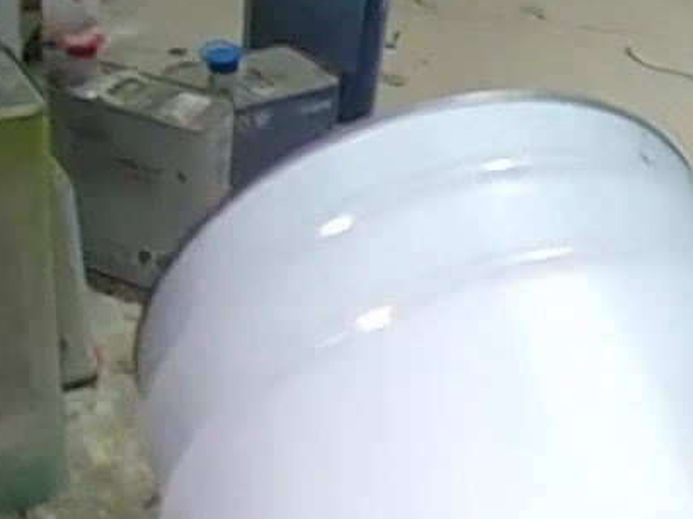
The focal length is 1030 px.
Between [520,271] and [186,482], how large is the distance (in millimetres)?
138

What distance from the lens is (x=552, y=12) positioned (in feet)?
5.051

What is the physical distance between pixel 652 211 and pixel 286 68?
0.691 meters

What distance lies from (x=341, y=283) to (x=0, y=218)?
0.348 m

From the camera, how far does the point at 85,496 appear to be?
770mm

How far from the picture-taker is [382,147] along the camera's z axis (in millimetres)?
370

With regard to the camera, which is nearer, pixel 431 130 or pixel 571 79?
pixel 431 130

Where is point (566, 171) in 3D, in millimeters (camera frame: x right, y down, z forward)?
(79, -32, 372)

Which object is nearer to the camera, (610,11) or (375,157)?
(375,157)

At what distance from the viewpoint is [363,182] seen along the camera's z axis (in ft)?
1.192

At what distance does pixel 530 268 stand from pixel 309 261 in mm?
75

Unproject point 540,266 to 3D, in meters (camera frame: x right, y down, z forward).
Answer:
(0.063, 0.002, 0.335)

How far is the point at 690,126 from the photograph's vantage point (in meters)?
1.398

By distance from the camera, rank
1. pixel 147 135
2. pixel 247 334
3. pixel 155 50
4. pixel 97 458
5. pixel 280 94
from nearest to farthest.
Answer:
1. pixel 247 334
2. pixel 97 458
3. pixel 147 135
4. pixel 280 94
5. pixel 155 50

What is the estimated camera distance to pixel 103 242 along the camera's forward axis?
0.939 m

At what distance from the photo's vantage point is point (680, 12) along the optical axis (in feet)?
5.348

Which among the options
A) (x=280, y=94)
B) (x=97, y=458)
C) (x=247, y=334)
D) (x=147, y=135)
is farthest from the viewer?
(x=280, y=94)

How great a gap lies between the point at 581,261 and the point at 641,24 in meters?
1.352

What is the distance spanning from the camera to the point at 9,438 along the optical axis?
0.707 m

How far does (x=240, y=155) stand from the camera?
97.5 cm

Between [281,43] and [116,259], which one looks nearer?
[116,259]

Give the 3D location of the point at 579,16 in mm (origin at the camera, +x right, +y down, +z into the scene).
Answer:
(349, -365, 1557)
